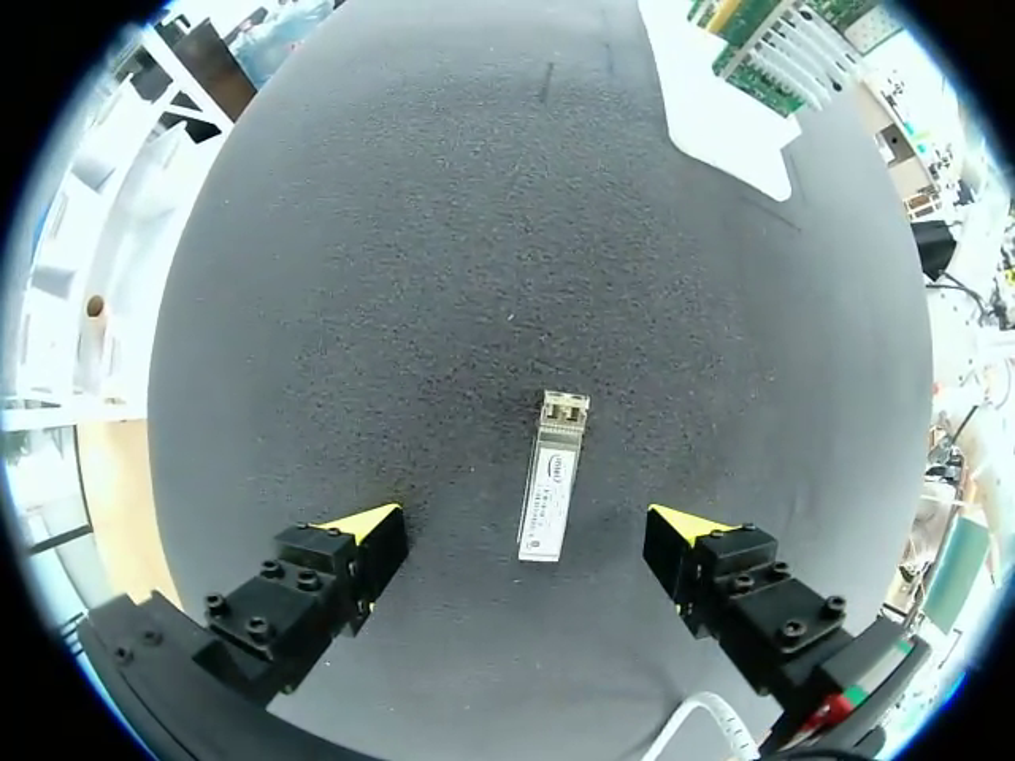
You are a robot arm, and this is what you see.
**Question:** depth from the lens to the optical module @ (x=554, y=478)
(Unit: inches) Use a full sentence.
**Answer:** Along the camera's viewing axis, the optical module @ (x=554, y=478) is 3.9 in out.

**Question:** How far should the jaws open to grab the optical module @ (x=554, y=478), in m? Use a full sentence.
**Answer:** The width of the optical module @ (x=554, y=478) is 0.015 m.

